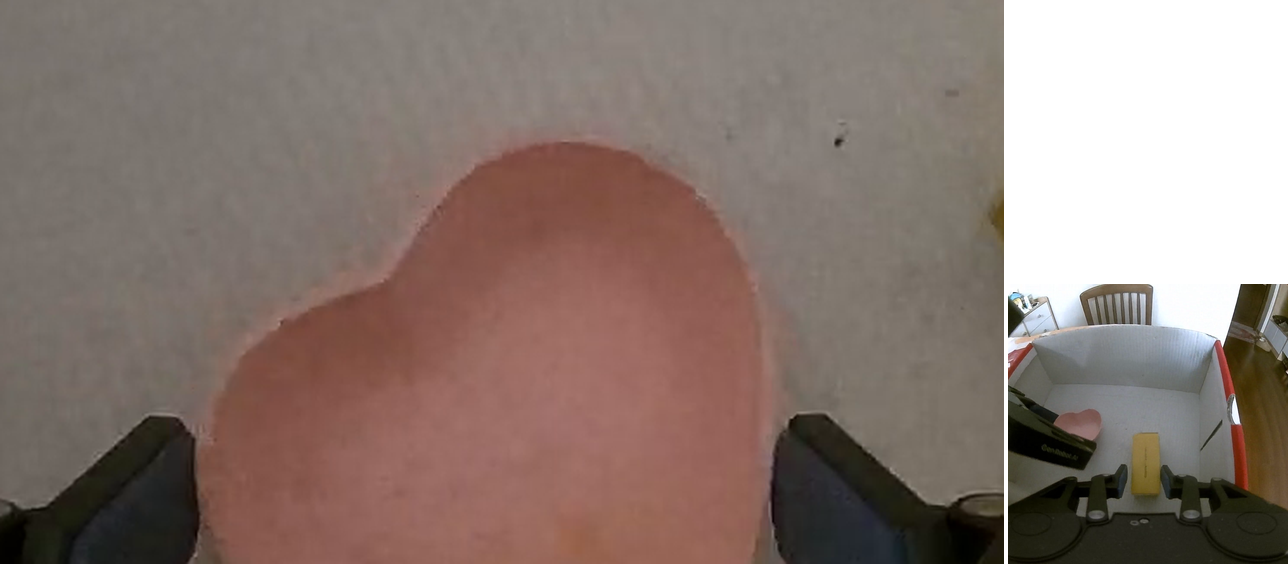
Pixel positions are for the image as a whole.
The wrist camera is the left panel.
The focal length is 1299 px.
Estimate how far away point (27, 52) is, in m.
0.186
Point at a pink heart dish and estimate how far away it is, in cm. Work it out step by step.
Location: (504, 452)
Edges: (207, 415), (777, 415)
Span in the image = 777 − 207 = 570 px
Actual span ≈ 6.7 cm
Distance from the camera = focal length × actual span ÷ span in the image = 1299 × 6.7 ÷ 570 = 15.3 cm
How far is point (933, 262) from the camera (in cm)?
18.4
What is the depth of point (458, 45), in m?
0.189
